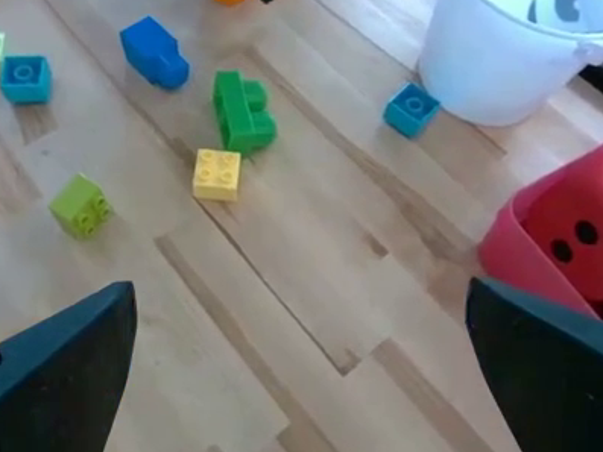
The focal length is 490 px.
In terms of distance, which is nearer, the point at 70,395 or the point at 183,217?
the point at 70,395

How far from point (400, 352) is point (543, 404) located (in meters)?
0.257

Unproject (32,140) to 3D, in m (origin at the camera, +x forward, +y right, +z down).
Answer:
(0.372, -0.210, -0.067)

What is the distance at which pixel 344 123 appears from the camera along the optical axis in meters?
0.417

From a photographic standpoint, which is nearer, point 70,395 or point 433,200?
point 70,395

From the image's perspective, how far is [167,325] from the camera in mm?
324

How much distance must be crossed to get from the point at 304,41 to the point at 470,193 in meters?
0.201

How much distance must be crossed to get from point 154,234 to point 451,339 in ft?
0.722

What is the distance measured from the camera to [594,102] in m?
0.462

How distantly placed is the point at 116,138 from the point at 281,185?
0.137 meters

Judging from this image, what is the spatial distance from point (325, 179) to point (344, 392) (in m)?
0.159

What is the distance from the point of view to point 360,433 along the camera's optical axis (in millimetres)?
310

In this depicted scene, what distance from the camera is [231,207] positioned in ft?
1.212

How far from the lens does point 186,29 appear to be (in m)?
0.444

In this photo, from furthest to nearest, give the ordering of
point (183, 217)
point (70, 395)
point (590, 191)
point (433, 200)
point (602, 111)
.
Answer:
1. point (602, 111)
2. point (433, 200)
3. point (183, 217)
4. point (590, 191)
5. point (70, 395)

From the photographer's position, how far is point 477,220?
1.281 feet

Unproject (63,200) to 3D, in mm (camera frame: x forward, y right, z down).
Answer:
(320, -159, -17)

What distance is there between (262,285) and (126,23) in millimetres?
278

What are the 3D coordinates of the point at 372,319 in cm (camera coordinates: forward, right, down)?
(34.4, 4.8, 6.4)

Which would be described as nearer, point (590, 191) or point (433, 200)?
point (590, 191)

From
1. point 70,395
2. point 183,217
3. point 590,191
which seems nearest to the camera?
point 70,395

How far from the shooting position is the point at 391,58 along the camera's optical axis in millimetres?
458

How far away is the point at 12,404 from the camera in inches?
2.36
